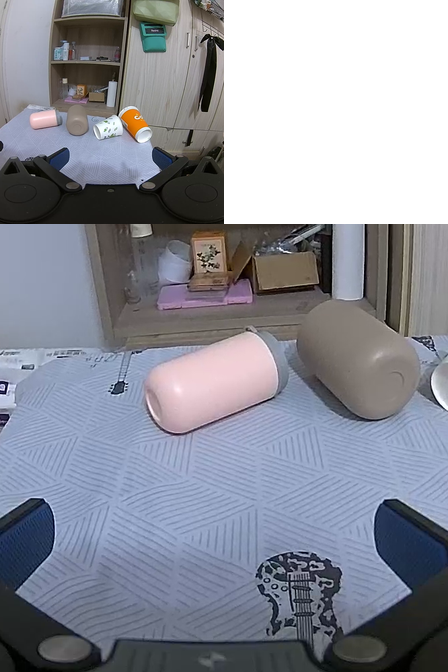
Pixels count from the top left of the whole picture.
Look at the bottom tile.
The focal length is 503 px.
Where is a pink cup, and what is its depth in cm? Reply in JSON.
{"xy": [213, 389], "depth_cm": 40.2}
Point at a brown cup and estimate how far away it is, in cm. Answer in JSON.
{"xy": [357, 361], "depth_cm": 38.2}
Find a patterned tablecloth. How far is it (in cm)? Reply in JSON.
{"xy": [202, 496], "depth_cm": 34.7}
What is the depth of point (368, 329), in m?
0.40
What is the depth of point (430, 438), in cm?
37.7
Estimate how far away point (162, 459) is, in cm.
38.7
